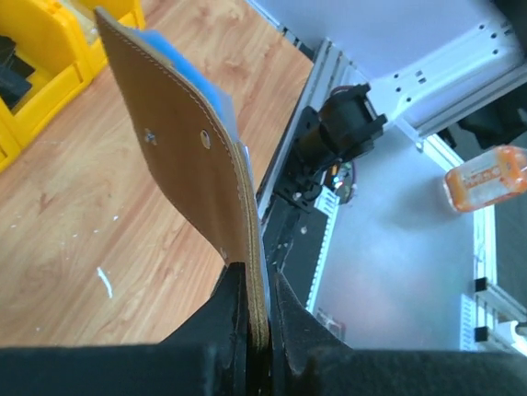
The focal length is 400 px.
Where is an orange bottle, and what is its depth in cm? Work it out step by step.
Position in the image: (494, 177)
Edge pixels: (497, 146), (505, 199)
Span in pixels = √((505 − 497)² + (199 − 146)²) = 54 px
Physical span ≈ 10.6 cm
Distance = focal length × physical span ÷ span in pixels = 400 × 10.6 ÷ 54 = 78.5 cm
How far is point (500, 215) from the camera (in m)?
3.062
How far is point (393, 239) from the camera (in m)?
0.703
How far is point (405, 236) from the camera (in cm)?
73.0
